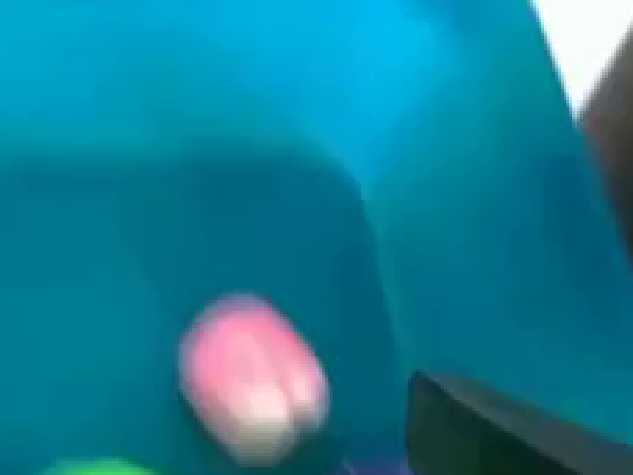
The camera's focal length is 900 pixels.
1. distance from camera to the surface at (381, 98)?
Roughly 215 mm from the viewpoint.
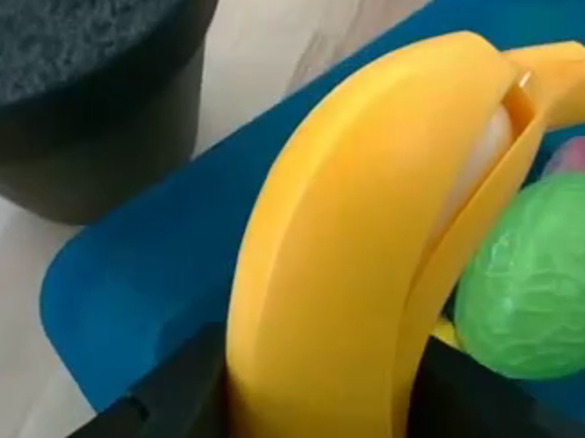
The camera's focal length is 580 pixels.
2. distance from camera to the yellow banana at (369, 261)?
Roughly 78 mm from the viewpoint.
